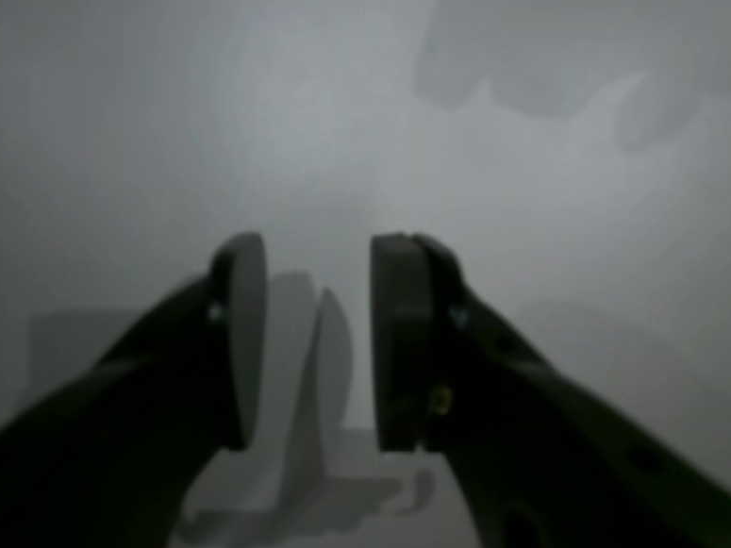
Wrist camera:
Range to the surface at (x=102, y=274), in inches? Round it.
approx. 7 inches
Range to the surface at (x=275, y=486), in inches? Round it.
approx. 7 inches
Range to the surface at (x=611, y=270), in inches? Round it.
approx. 7 inches
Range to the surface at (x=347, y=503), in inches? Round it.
approx. 7 inches
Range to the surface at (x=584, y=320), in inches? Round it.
approx. 7 inches
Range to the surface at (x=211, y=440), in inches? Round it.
approx. 4 inches
